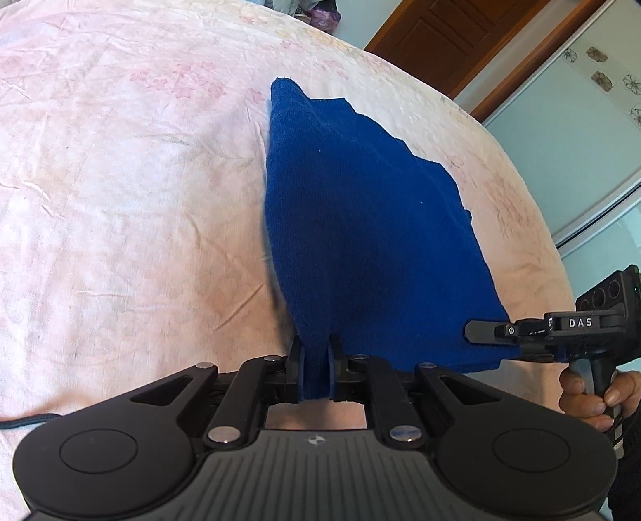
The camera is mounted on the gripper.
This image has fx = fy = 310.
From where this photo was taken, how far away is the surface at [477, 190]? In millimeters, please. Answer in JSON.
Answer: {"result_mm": 434}
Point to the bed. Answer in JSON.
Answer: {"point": [112, 180]}
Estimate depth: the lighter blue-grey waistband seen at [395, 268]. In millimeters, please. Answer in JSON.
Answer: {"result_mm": null}
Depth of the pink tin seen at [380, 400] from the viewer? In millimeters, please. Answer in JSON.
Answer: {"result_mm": null}
